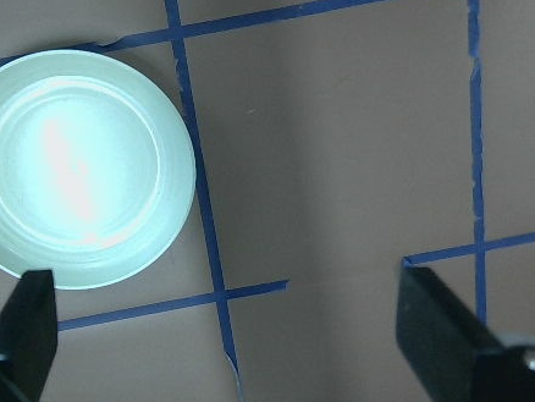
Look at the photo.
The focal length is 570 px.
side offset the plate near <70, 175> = 11.2 cm to the left
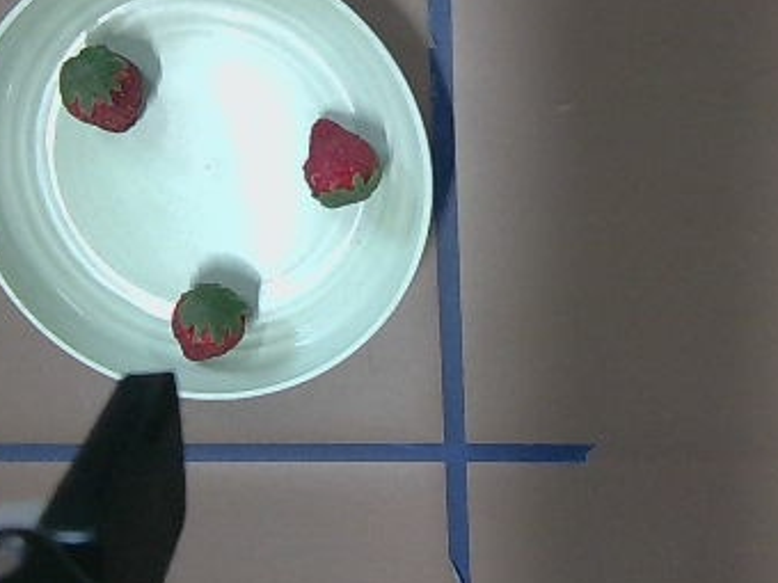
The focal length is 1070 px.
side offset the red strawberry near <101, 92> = 14.5 cm to the left
